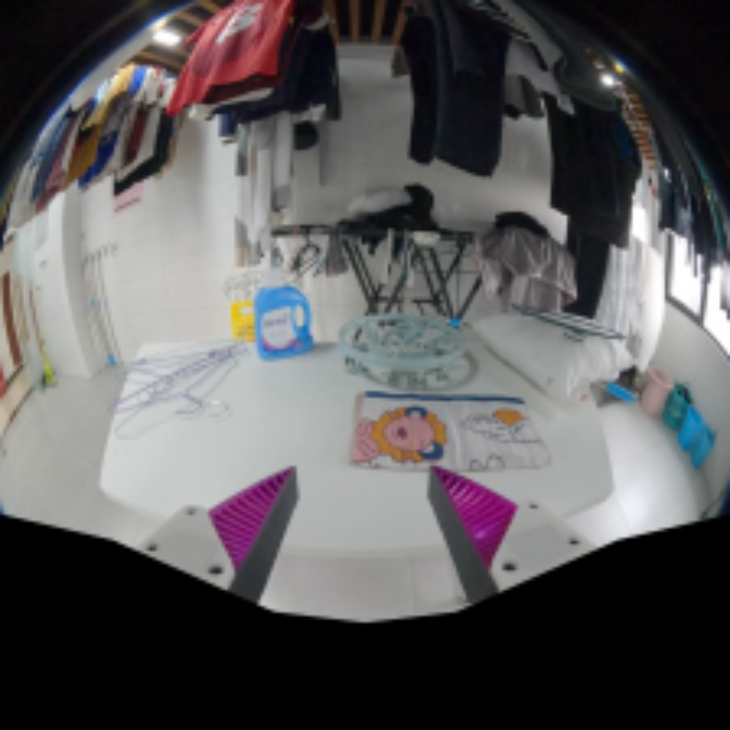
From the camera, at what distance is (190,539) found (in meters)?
0.071

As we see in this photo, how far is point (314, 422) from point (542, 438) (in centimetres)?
43.5

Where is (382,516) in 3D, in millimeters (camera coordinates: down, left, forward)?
(198, -23, 332)

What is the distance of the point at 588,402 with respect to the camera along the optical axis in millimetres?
552

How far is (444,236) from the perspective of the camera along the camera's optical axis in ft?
3.936

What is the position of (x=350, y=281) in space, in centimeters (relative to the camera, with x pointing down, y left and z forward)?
(-54.7, 10.1, 185.1)

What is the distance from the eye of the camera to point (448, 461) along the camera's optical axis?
416 mm

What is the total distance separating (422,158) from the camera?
3.185 ft

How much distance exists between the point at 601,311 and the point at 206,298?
258.1 cm

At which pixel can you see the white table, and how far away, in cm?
(197,457), 40.0 cm

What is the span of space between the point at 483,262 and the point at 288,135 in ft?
3.246

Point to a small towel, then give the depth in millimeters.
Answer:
(444, 428), 483 millimeters

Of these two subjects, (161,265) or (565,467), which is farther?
(161,265)

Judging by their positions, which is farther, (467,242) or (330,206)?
(330,206)

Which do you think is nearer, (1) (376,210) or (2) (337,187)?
(1) (376,210)

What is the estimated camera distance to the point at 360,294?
189.8cm

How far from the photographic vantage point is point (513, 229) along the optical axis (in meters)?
1.124

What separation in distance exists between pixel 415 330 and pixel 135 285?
7.277ft

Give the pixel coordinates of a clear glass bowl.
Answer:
(408, 340)

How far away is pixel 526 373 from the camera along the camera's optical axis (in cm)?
61.4
